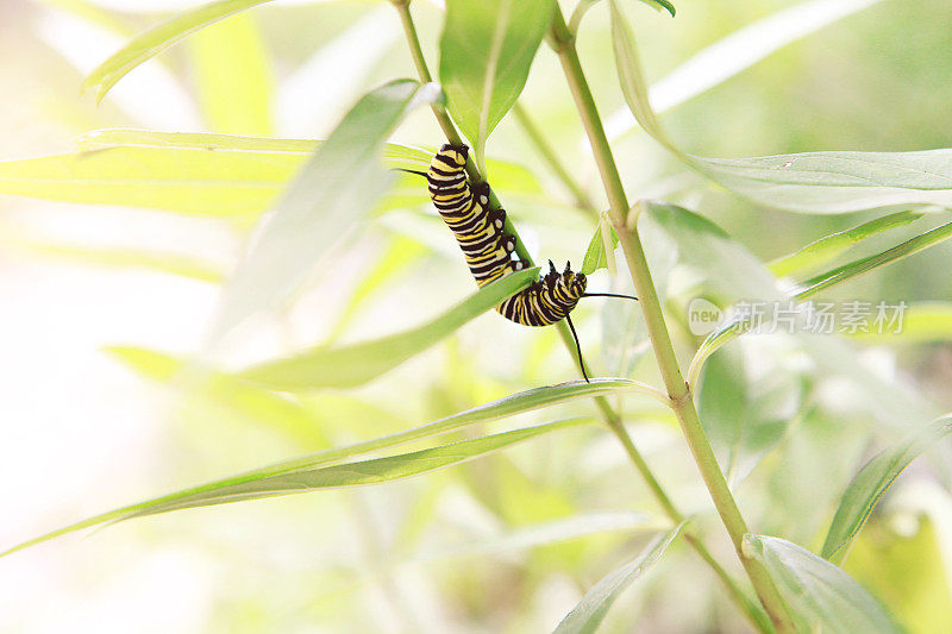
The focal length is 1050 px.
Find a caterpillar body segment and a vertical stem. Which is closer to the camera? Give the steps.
Caterpillar body segment: at (495, 244), depth ~ 20.9 cm
Vertical stem: at (659, 325), depth ~ 18.1 cm
Depths: 18.1 < 20.9
Closer to the camera: vertical stem
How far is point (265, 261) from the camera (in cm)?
12.7
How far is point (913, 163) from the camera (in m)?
0.174
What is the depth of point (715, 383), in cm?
24.6
